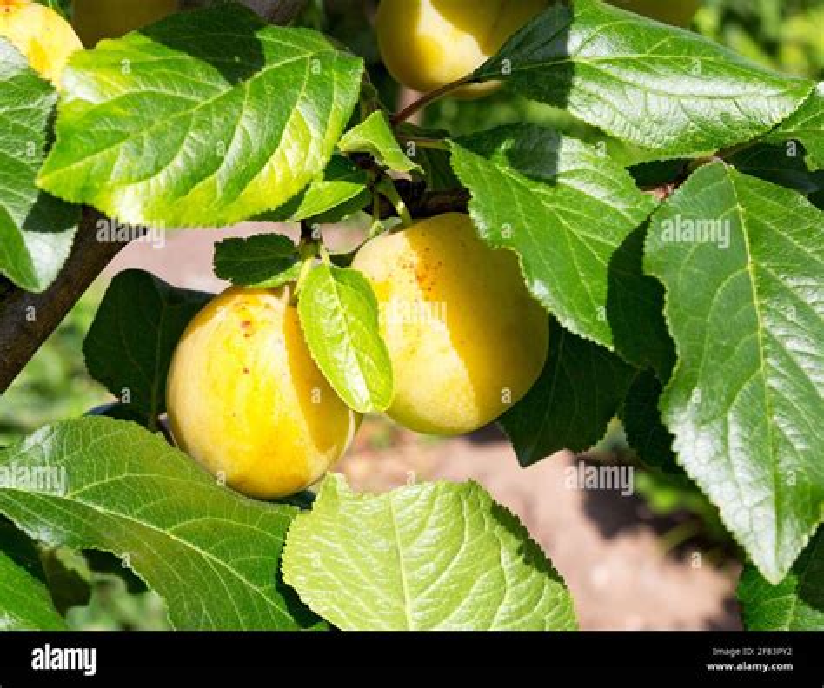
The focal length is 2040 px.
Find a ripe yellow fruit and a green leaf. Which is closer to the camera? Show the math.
Ripe yellow fruit: at (454, 325), depth: about 44.1 cm
Green leaf: at (199, 120), depth: about 40.0 cm
Comparison: 40.0 < 44.1
Closer: green leaf
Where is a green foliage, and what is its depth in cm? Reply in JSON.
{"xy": [423, 563], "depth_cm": 43.7}
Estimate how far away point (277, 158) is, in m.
0.408
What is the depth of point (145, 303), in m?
0.532
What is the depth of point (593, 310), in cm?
40.9
